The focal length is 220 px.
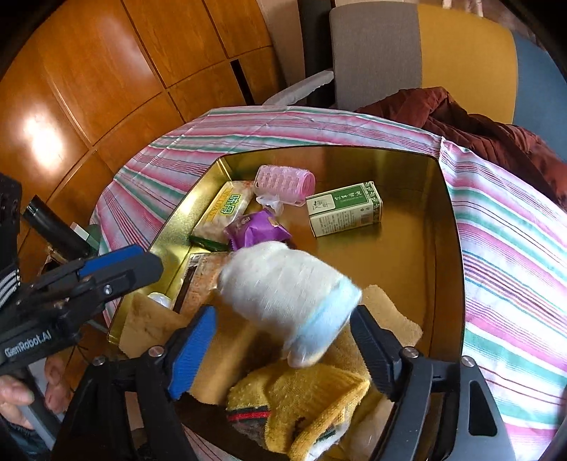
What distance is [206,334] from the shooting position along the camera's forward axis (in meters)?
0.10

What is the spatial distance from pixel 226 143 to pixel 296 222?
30.0 cm

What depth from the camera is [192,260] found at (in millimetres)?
214

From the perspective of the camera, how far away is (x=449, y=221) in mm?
132

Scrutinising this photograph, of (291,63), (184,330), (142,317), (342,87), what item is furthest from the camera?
(291,63)

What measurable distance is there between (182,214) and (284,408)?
0.23 m

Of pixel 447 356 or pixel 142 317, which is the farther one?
pixel 142 317

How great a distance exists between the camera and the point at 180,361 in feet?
0.23

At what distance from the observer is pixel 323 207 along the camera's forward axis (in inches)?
7.75

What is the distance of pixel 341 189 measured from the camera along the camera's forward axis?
0.20m

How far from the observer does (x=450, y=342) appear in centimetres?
9.3

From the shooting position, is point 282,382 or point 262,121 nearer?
point 282,382

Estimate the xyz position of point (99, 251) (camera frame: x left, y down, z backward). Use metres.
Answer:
(0.384, 0.006, -0.340)

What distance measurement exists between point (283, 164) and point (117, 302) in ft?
1.00

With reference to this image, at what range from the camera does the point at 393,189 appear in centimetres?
21.8

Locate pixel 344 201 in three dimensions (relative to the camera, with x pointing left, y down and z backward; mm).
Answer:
(-58, -44, -193)

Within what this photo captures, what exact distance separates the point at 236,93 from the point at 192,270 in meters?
1.10

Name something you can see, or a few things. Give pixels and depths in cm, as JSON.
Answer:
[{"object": "rolled white sock", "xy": [287, 287], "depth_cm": 10.0}, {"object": "gold tin", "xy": [450, 227], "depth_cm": 13.0}]
